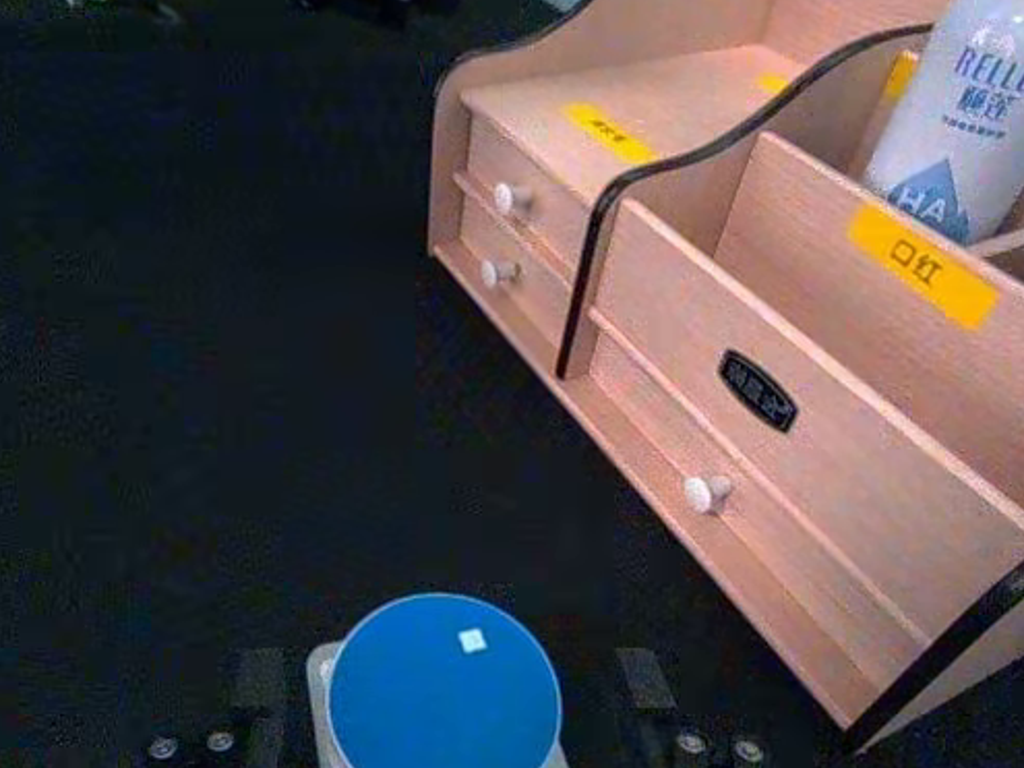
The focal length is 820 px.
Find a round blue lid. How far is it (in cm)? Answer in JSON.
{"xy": [445, 704], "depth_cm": 18.4}
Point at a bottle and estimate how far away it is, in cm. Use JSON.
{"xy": [987, 104], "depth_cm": 23.0}
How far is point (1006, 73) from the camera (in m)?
0.22
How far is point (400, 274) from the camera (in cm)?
39.3
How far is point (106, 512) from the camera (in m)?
0.28
